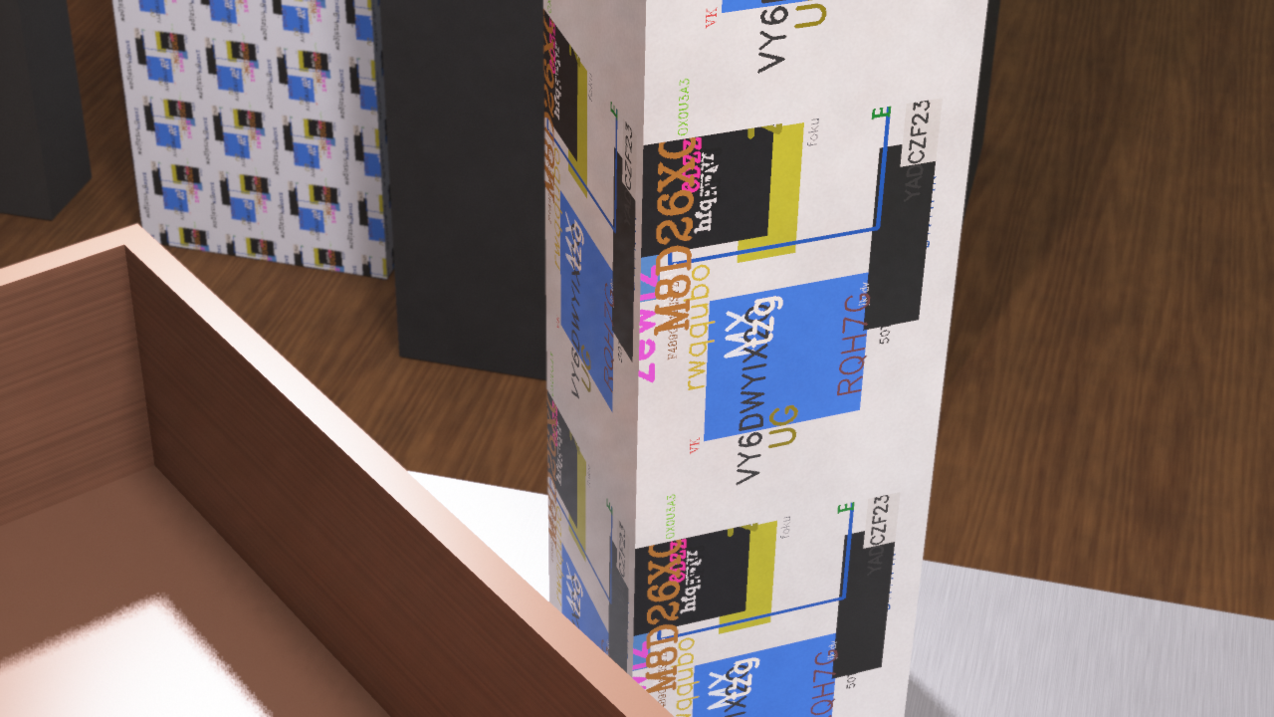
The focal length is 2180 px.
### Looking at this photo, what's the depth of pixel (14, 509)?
0.58 m

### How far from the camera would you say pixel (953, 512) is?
2.10 m

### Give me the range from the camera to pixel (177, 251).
2.46 m

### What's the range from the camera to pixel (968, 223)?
2.54 m

